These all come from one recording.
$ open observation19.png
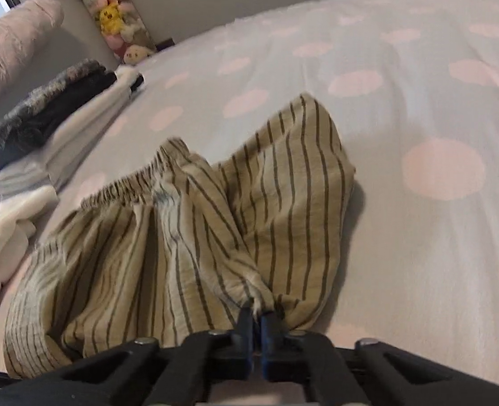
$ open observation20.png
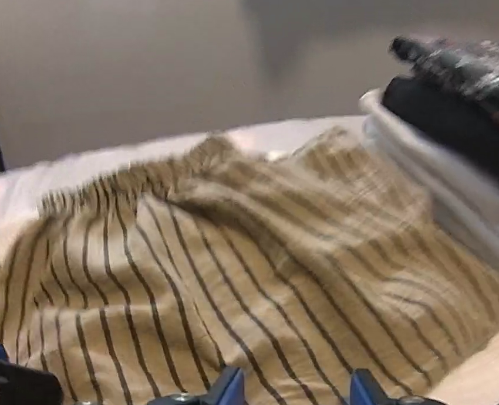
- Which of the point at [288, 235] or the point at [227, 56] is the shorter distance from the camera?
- The point at [288, 235].
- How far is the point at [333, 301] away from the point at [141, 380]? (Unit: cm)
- Approx. 8.8cm.
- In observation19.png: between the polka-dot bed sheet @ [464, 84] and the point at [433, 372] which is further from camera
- The polka-dot bed sheet @ [464, 84].
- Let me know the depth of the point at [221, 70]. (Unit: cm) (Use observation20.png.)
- Approx. 135.1cm.
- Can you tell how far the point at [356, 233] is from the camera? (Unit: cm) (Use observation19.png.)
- Approx. 22.8cm.
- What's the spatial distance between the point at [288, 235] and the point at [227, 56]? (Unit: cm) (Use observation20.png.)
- Approx. 122.0cm.
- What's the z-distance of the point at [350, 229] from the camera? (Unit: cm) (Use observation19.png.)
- Approx. 23.3cm.
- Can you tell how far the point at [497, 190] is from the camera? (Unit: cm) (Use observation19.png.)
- Approx. 20.1cm.
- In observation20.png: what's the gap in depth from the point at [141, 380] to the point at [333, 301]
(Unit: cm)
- Approx. 2.7cm.
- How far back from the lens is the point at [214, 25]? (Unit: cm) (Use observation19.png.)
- Approx. 181.3cm.
